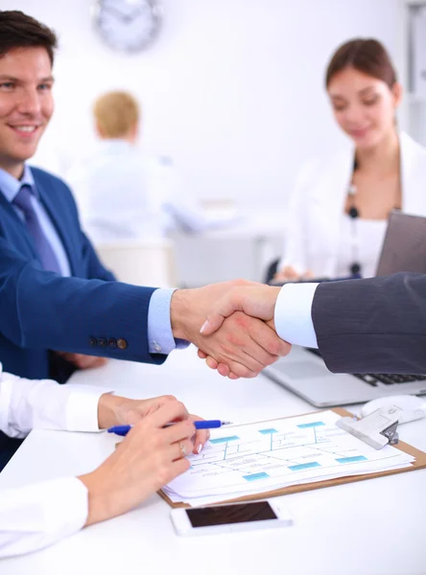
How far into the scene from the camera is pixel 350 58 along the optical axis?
255 centimetres

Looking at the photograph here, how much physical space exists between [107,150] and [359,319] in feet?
10.3

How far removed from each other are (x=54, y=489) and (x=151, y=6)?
4.89m

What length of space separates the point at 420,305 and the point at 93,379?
2.52 ft

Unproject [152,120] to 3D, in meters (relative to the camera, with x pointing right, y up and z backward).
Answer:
(-0.49, 1.34, -5.40)

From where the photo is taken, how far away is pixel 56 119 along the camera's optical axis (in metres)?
5.41

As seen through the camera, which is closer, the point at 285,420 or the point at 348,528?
the point at 348,528

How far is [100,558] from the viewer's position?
0.78 m

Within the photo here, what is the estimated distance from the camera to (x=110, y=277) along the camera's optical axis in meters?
2.09

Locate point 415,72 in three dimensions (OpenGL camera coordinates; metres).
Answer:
(1.47, 1.56, -4.88)

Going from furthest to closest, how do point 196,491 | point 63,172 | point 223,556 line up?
point 63,172 → point 196,491 → point 223,556

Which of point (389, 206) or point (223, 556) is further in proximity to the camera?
point (389, 206)

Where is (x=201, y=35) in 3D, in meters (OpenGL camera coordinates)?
(-0.09, 1.96, -5.26)

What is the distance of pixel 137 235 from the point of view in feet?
13.0

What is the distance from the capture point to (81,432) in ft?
3.84

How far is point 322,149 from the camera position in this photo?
5.49m

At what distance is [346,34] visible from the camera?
208 inches

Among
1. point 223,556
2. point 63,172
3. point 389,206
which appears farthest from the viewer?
point 63,172

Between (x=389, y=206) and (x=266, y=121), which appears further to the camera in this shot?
(x=266, y=121)

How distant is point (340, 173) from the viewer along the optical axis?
2.68 metres

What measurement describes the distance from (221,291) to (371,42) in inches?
62.2

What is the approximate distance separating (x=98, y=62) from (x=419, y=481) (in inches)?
194

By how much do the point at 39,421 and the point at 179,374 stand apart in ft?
1.32
